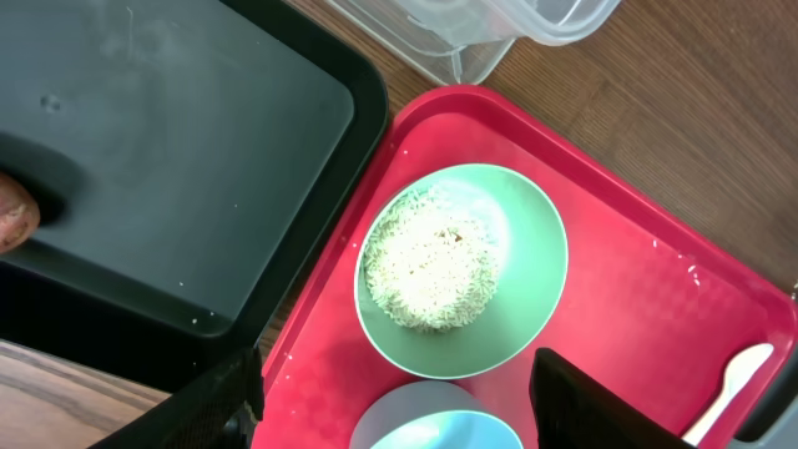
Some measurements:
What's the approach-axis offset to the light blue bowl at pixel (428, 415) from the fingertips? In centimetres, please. Approx. 8.8 cm.
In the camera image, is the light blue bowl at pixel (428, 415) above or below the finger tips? Below.
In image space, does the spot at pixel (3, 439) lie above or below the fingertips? Below.
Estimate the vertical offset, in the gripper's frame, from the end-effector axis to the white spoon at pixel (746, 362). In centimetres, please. Down by 18.3 cm.
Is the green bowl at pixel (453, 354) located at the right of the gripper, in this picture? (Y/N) Y.
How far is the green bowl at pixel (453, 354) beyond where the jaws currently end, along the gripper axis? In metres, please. Approx. 0.112 m.
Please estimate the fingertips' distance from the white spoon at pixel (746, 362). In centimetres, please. Approx. 39.5 cm.
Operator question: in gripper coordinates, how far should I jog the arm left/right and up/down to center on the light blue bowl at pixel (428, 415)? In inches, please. Right by 0.7 in, then down by 4.9 in.
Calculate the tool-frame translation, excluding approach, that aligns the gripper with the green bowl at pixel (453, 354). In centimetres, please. Right by 3.3 cm, then down by 10.3 cm.
